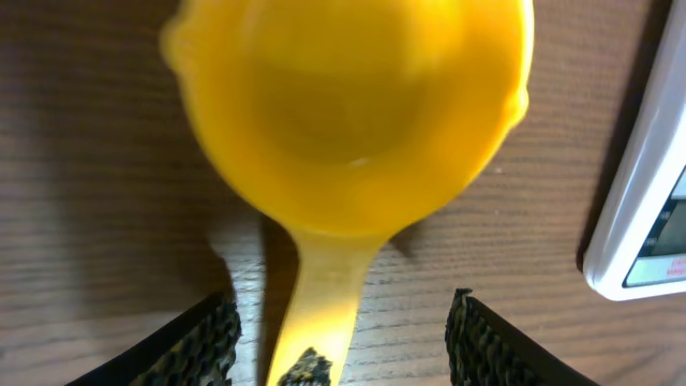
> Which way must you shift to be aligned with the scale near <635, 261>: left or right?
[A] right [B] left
A
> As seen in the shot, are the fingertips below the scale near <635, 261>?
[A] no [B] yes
B
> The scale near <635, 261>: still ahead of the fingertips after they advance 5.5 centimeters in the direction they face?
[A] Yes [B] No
B
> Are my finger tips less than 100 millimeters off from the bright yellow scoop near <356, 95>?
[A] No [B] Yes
B
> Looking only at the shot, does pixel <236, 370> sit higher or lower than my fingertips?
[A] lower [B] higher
A
